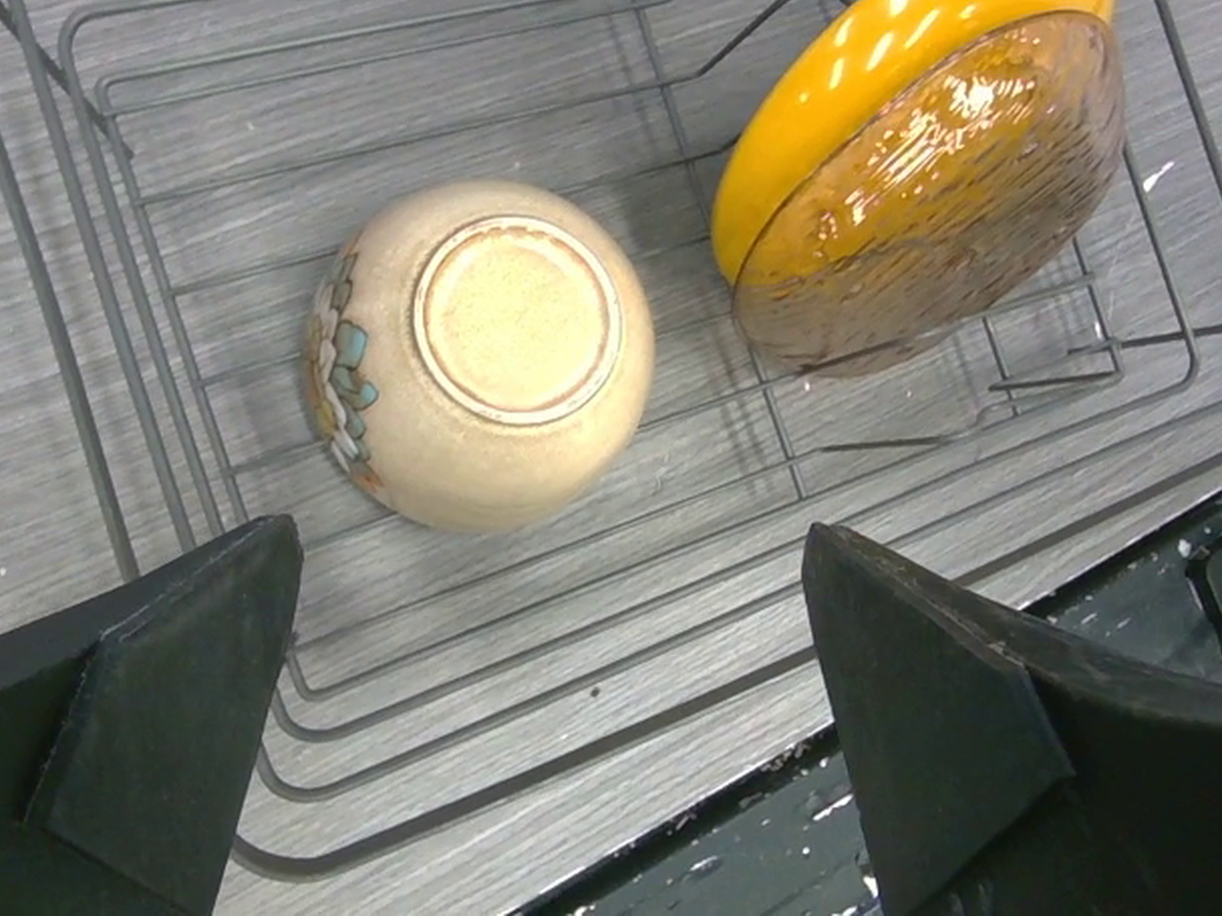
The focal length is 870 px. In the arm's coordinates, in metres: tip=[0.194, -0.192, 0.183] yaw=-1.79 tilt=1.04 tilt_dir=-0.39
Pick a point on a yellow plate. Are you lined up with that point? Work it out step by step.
Yellow plate: pixel (824, 117)
Where the gripper would land if lowered straight down: (418, 553)
Offset right in the picture ~ 0.099 m
Offset up in the picture ~ 0.123 m
Picture right, in the arm's axes = (cos(yaw), sin(yaw)) = (cos(-1.79), sin(-1.79)) = (-0.217, -0.976)
Picture up, in the arm's axes = (-sin(yaw), cos(yaw)) = (0.976, -0.217)
Move = offset right * picture right + offset up * picture up = 0.099 * (-0.217, -0.976) + 0.123 * (0.976, -0.217) = (0.099, -0.123) m
New position = tip + move = (0.194, -0.192) + (0.099, -0.123) = (0.293, -0.315) m
Length of the move = sqrt(0.099**2 + (-0.123)**2) = 0.158 m
Lined up (within 0.02 m)? 0.158 >= 0.02, so no
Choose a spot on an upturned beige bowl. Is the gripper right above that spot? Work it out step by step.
Upturned beige bowl: pixel (486, 353)
Where the gripper would land if lowered straight down: (418, 553)
Offset right in the picture ~ 0.006 m
Offset up in the picture ~ 0.053 m
Picture right, in the arm's axes = (cos(yaw), sin(yaw)) = (cos(-1.79), sin(-1.79)) = (-0.217, -0.976)
Picture up, in the arm's axes = (-sin(yaw), cos(yaw)) = (0.976, -0.217)
Move = offset right * picture right + offset up * picture up = 0.006 * (-0.217, -0.976) + 0.053 * (0.976, -0.217) = (0.050, -0.017) m
New position = tip + move = (0.194, -0.192) + (0.050, -0.017) = (0.244, -0.209) m
Length of the move = sqrt(0.050**2 + (-0.017)**2) = 0.053 m
Lined up (within 0.02 m)? 0.053 >= 0.02, so no
